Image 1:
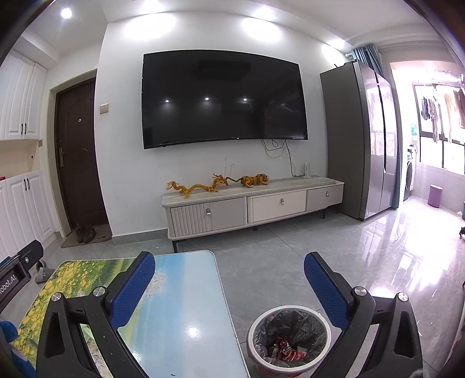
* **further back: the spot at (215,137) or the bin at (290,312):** the spot at (215,137)
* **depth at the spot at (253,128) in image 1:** 1.48 m
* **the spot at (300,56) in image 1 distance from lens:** 1.44 m
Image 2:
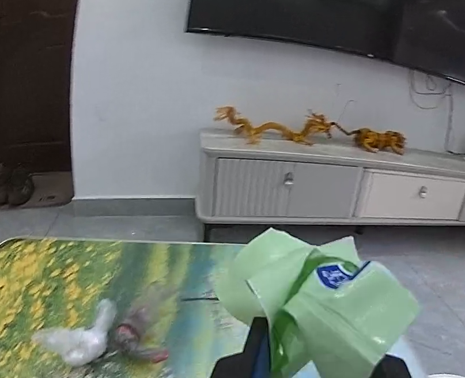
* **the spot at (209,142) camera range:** 1.32 m
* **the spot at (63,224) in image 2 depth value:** 1.51 m
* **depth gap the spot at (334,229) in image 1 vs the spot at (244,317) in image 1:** 0.76 m
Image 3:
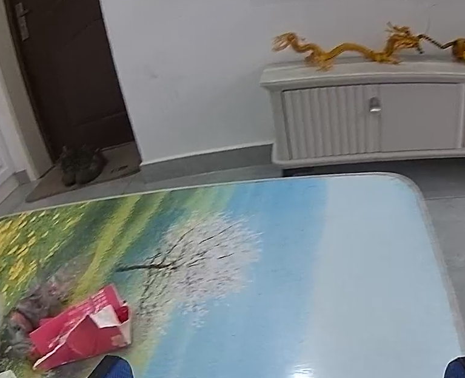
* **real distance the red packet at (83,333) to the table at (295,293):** 0.14 m
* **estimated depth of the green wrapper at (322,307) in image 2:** 0.10 m
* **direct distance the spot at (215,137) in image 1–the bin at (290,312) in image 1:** 1.33 m
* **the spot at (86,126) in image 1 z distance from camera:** 1.53 m
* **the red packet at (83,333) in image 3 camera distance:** 0.21 m
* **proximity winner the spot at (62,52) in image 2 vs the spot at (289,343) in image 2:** the spot at (289,343) in image 2
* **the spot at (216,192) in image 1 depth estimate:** 1.42 m
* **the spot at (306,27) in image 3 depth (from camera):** 1.24 m
